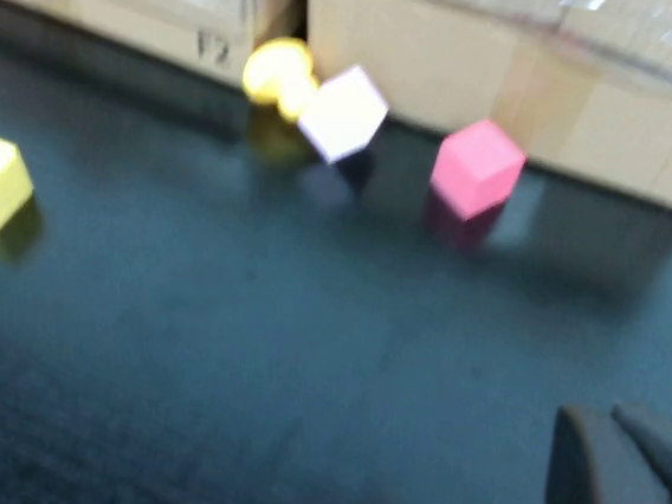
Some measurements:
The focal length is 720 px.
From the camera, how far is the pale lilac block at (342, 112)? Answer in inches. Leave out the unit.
18.3

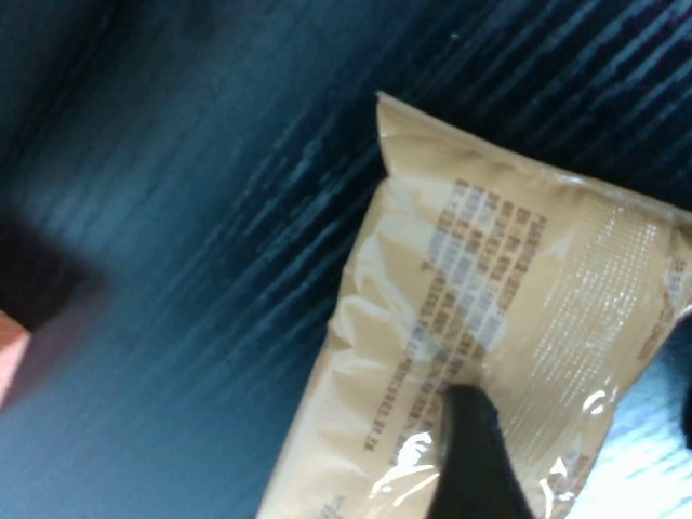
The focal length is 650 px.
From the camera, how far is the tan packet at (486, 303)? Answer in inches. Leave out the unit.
4.4

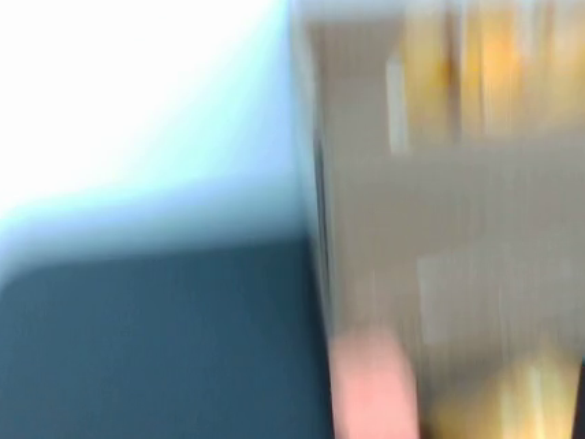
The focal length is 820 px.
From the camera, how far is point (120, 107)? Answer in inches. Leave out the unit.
23.8

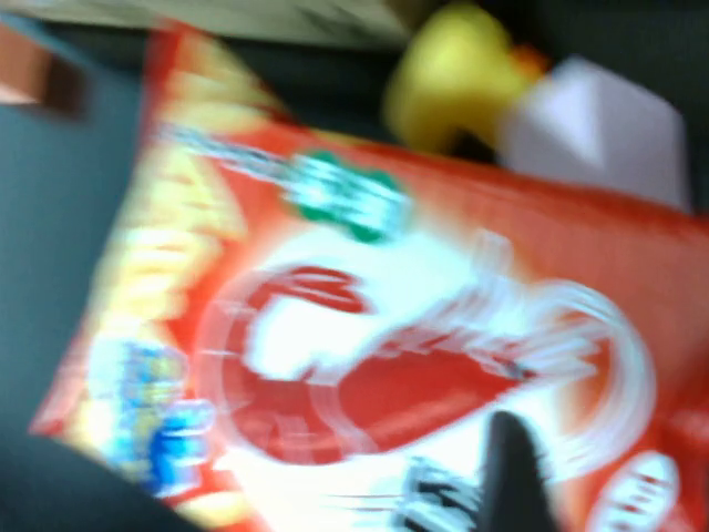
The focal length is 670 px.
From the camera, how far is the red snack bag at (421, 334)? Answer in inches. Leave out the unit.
5.5

